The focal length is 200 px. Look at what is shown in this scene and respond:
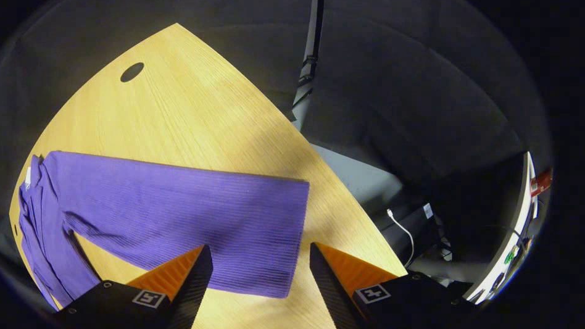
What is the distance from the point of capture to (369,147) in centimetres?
84.2

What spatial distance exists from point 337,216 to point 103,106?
392mm

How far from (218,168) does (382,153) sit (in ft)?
2.575

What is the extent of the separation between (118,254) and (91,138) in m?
0.208

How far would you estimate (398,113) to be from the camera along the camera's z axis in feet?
1.828

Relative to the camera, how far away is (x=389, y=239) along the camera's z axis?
0.512 metres

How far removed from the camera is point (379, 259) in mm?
162

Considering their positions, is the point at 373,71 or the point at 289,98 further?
the point at 289,98

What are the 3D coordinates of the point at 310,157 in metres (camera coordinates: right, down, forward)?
(0.017, -0.007, 0.191)

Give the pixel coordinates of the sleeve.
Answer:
(204, 219)

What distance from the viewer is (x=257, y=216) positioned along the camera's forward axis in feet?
0.551

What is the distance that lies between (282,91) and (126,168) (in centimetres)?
68.7

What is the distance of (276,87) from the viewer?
713 millimetres

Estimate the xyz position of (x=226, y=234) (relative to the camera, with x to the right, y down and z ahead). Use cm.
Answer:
(-5.7, 7.2, 16.0)

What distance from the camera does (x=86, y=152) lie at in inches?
6.88

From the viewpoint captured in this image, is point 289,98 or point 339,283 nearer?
point 339,283

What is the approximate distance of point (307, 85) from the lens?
760 millimetres

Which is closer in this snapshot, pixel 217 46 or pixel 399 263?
pixel 399 263
